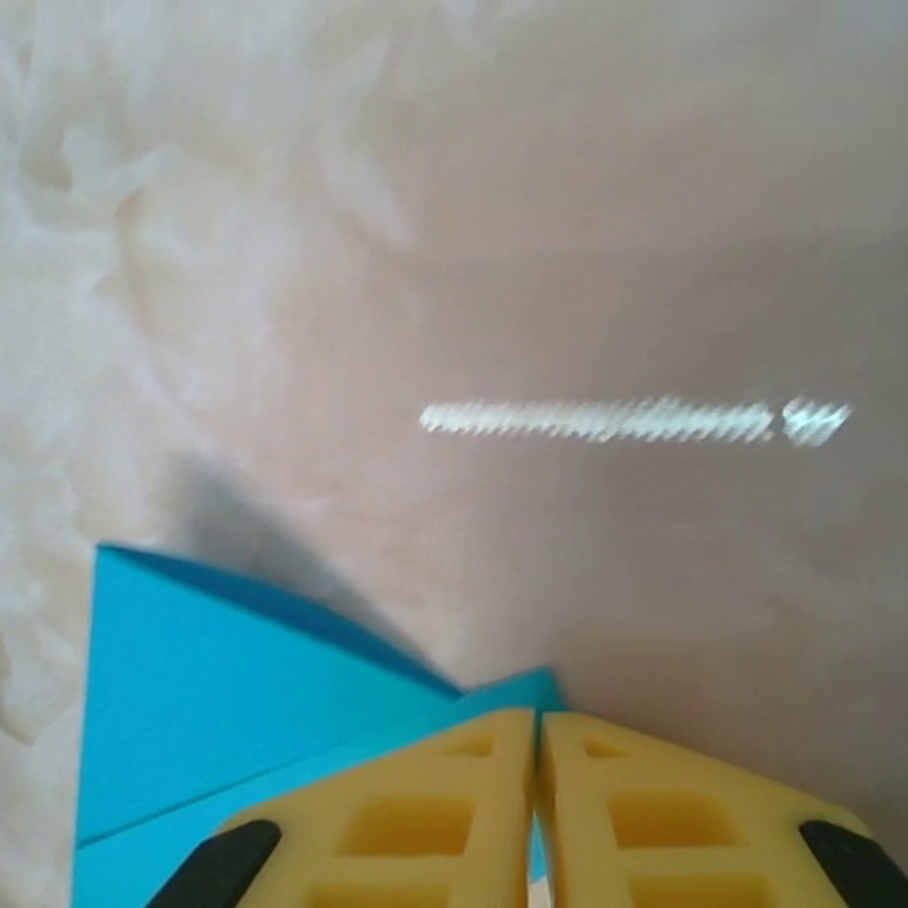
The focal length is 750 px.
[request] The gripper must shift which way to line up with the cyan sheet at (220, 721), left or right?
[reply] left
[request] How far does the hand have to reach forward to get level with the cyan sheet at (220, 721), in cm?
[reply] 1.5
